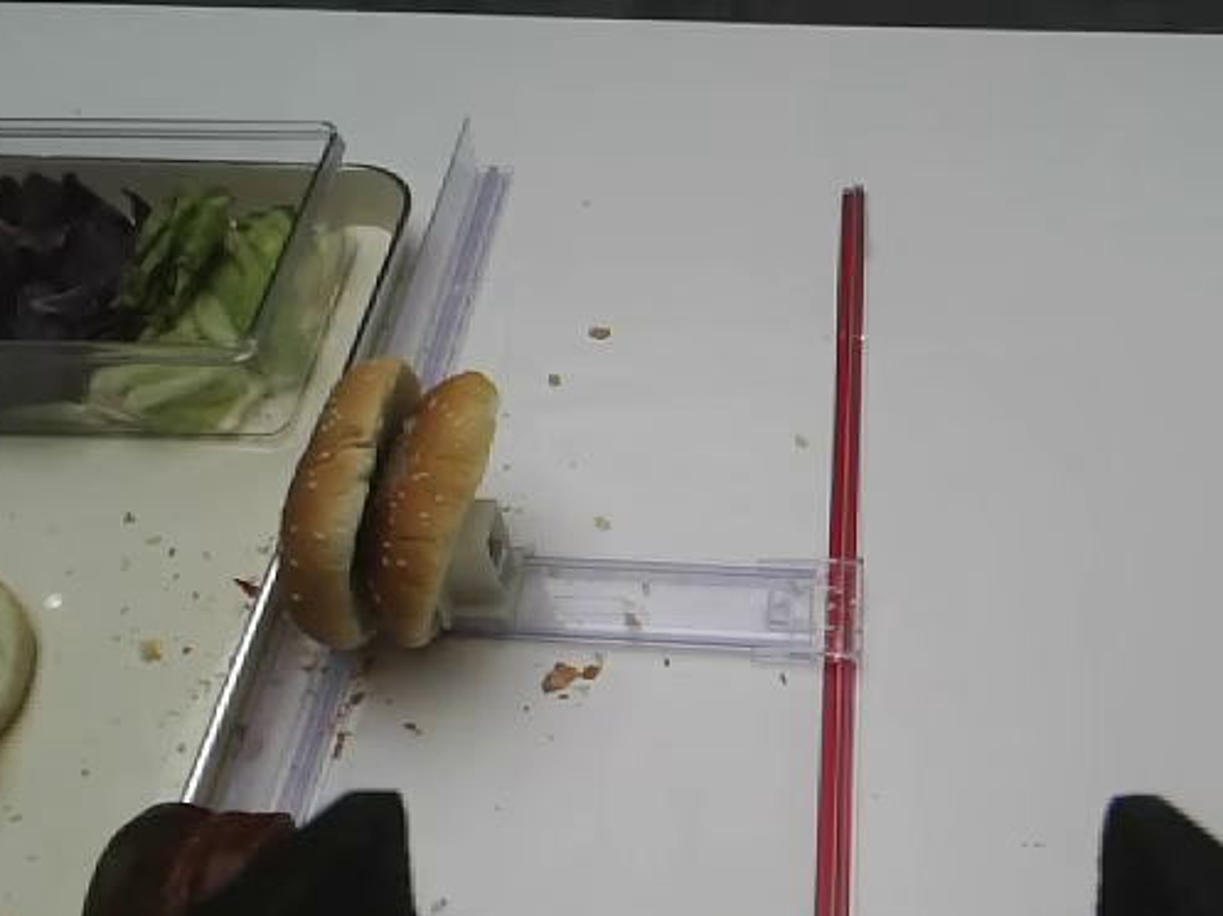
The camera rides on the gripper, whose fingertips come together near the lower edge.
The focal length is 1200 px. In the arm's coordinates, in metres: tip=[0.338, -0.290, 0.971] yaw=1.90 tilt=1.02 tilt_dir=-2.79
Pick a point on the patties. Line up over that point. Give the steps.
Patties: pixel (173, 872)
Where the gripper would land: below the image
Error right in the image ≈ -0.141 m
Error up in the image ≈ 0.067 m
Image right, in the arm's axes = (cos(yaw), sin(yaw)) = (cos(1.90), sin(1.90)) = (-0.323, 0.946)
Image up, in the arm's axes = (-sin(yaw), cos(yaw)) = (-0.946, -0.323)
Move = error right * image right + error up * image up = -0.141 * (-0.323, 0.946) + 0.067 * (-0.946, -0.323) = (-0.018, -0.155) m
New position = tip + move = (0.338, -0.290) + (-0.018, -0.155) = (0.320, -0.445) m
Distance to move = sqrt((-0.018)^2 + (-0.155)^2) = 0.156 m
Lined up before moving (within 0.02 m)? 0.156 >= 0.02, so no
